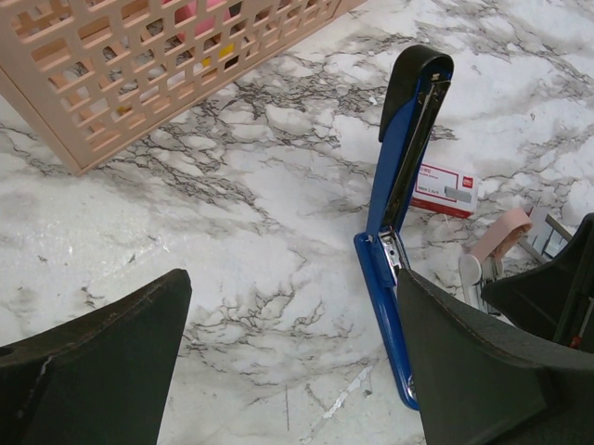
[request] Distance from camera to the point at 320,197 minus distance to the point at 118,73: what is it in inches? Round it. Digits only.
[reply] 3
[request] Report the depth value at the point at 100,278. (in inches) Round it. Digits only.
[reply] 11
[request] Camera distance of the point at 283,172 in inches? Round it. Digits only.
[reply] 13
[request] Depth estimate for the point at 187,238, please. (in inches) Round it. Digits only.
[reply] 12
[request] Less than 2 inches from the camera: is that where the point at 438,383 is?
[reply] No
[request] depth from camera for the point at 561,33
(in inches) Round it. Digits only.
[reply] 18
[request] How far do you reckon the point at 561,33 is from the point at 118,73 in inches? Round it. Digits only.
[reply] 19
